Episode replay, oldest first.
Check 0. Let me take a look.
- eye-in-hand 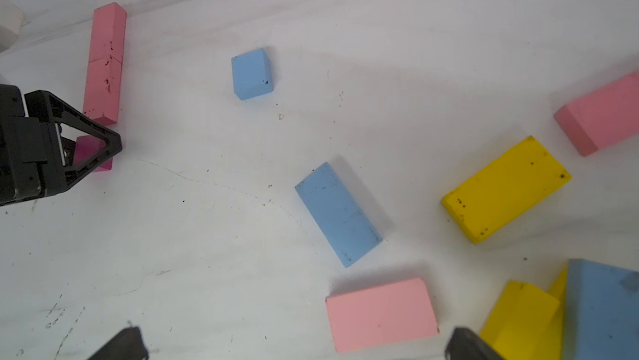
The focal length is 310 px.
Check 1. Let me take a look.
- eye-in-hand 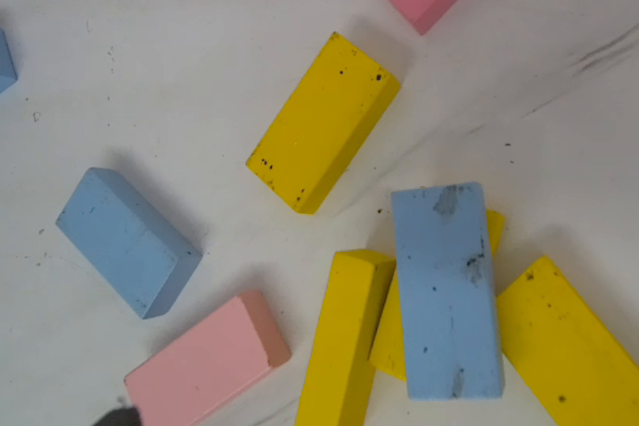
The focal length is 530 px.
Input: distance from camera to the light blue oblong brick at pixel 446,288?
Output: 0.164 meters.
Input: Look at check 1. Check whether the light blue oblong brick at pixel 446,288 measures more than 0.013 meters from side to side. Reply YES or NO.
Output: YES.
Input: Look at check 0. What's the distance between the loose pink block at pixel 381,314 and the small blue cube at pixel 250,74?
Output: 0.186 meters.
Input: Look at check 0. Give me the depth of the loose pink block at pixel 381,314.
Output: 0.185 meters.
